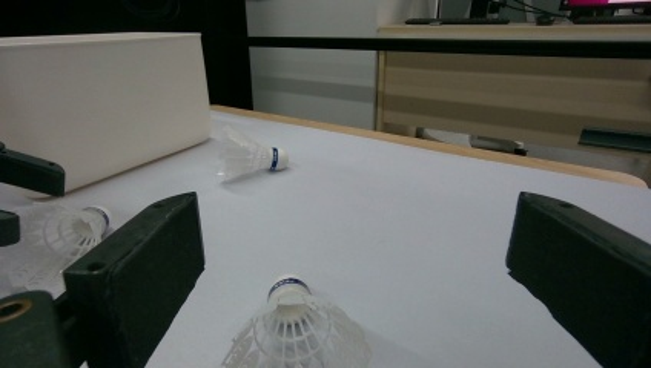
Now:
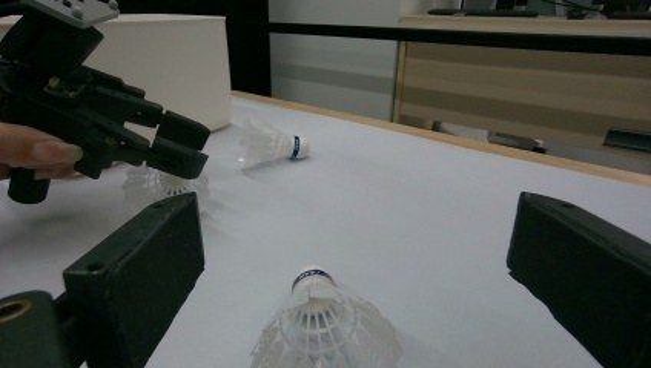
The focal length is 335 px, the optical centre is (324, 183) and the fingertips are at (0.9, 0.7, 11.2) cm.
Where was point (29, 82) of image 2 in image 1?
out of view
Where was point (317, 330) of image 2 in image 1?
[293, 338]
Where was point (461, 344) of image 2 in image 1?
[440, 345]
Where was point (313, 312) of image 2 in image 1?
[290, 320]
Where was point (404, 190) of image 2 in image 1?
[384, 197]
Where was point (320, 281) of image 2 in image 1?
[293, 289]
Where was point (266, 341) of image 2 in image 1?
[240, 351]
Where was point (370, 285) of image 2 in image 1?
[348, 292]
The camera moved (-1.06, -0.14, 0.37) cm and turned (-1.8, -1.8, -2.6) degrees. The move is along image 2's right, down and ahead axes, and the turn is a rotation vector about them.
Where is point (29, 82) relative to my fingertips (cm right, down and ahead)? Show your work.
Same point in image 1: out of view, so can't triangulate
Depth ≈ 20.7 cm
Right of the camera ≈ -18.4 cm
Down from the camera ≈ -6.4 cm
Offset = (right, down, depth) - fingertips = (-18.4, -6.4, 20.7) - (0.9, 0.7, 11.2) = (-19.3, -7.1, 9.5) cm
Between the fingers? no
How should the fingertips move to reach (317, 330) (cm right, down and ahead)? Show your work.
Same point in image 1: (293, 338)
Lens distortion: small
With the camera's turn undone = (293, 338) rotated by (1.8, 1.8, 2.6) degrees = (297, 324)
Shift in x = 297 - 317 = -20 px
Pixels from centre = 297 - 324 = -27 px
Depth = (focal length · move right - pixels from centre · move ahead) / shift = (335 · (-1.06) - (-27) · 0.37) / (-20) = (-355.1 - (-9.99)) / (-20) = -345.11 / (-20) = 17.3 cm
Right of the camera = (x - centre x) · depth / focal length = (317 - 324) · 17.3 / 335 = -0.4 cm
Down from the camera = (y - centre y) · depth / focal length = (330 - 183) · 17.3 / 335 = 7.6 cm
Offset = (right, down, depth) - fingertips = (-0.4, 7.6, 17.3) - (0.9, 0.7, 11.2) = (-1.3, 6.9, 6.1) cm
Between the fingers? no
